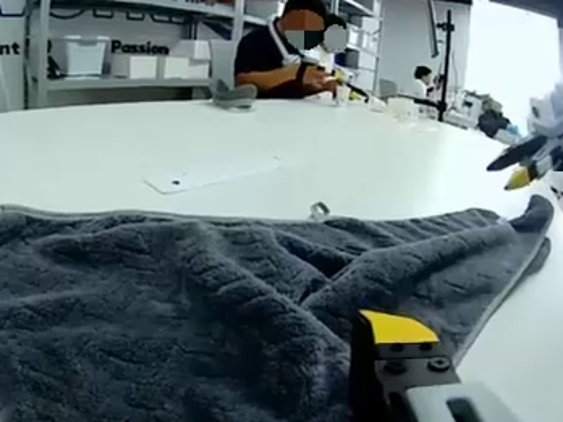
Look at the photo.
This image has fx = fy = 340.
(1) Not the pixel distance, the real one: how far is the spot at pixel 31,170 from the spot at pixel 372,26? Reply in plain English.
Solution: In the real scene, the spot at pixel 31,170 and the spot at pixel 372,26 are separated by 5.525 meters, point to point.
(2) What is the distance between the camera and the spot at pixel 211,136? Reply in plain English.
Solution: From the viewpoint of this photo, the spot at pixel 211,136 is 0.675 meters away.
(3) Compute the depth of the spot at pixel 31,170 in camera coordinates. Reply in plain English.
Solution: In camera coordinates, the spot at pixel 31,170 has a depth of 0.368 meters.
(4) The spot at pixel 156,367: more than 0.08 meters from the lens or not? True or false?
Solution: True
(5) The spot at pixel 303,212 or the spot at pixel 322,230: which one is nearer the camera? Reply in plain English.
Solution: For the spot at pixel 303,212 versus the spot at pixel 322,230, closer to the camera is the spot at pixel 322,230.
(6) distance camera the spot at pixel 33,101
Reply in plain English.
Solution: The spot at pixel 33,101 appears at a camera distance of 1.829 meters.
